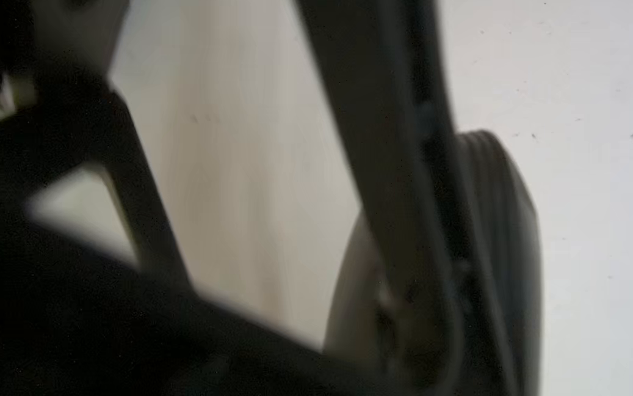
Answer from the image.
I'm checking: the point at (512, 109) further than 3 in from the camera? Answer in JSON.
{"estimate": true}

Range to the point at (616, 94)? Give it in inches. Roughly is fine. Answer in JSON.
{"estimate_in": 6}

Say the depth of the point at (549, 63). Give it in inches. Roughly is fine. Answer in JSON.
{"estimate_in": 7}

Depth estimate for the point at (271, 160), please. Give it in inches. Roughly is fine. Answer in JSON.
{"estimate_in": 12}

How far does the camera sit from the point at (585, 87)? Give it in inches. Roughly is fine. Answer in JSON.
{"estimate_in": 7}

